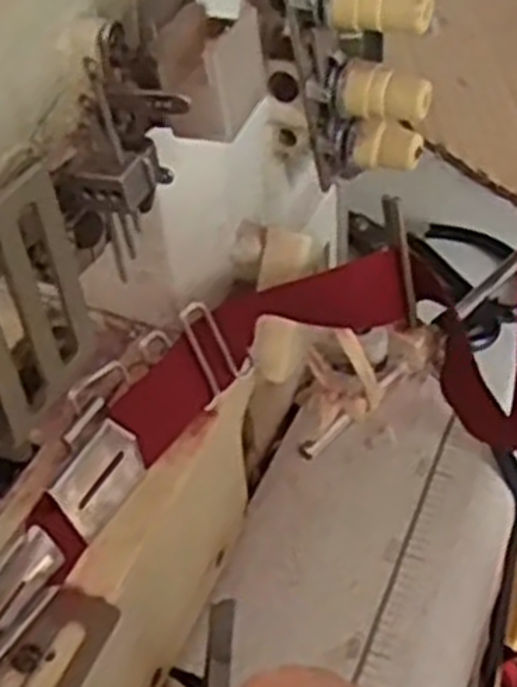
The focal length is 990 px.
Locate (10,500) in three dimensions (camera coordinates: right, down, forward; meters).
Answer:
(-0.090, 0.057, 0.371)

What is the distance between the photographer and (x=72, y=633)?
0.330 m

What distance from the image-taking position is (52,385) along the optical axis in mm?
235

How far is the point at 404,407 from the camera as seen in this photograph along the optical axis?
18.13 inches

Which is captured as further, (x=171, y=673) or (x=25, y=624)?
(x=171, y=673)

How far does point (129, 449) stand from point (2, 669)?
0.268ft

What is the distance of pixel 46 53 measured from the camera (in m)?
0.262

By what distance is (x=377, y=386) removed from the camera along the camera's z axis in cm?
43.0

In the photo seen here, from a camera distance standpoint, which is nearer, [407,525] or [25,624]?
[25,624]

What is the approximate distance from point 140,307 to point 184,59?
6.00 inches

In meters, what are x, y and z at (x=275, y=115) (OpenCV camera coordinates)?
(0.007, -0.096, 0.407)

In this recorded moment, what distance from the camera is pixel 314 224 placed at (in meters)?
0.520

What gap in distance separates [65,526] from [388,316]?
16.1 centimetres

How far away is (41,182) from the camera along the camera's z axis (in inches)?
8.48

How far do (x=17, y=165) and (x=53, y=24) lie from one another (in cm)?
3.9

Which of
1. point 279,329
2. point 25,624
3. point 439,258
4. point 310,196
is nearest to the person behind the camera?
point 25,624

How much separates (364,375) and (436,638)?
0.117m

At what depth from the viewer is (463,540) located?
18.37 inches

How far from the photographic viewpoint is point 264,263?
1.342ft

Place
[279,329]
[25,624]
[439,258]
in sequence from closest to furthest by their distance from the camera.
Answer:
[25,624] → [279,329] → [439,258]

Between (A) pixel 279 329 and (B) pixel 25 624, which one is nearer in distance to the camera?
(B) pixel 25 624

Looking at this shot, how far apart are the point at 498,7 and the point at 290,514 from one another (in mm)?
302

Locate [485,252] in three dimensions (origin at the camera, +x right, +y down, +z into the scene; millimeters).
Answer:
(140, -56, 599)
